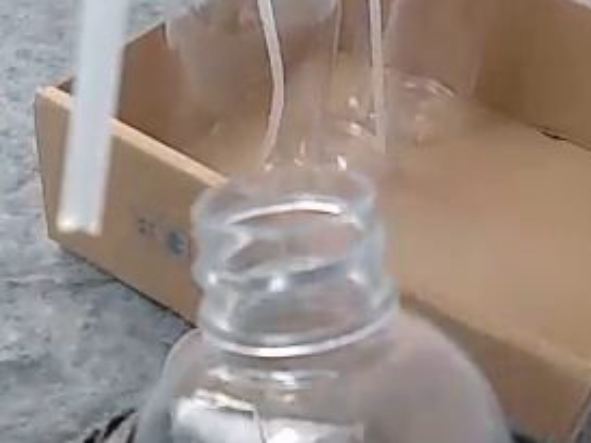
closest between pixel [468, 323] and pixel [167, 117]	Pixel [468, 323].
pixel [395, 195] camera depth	31.5 cm.
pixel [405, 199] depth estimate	31.4 cm.
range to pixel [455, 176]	32.5 cm.
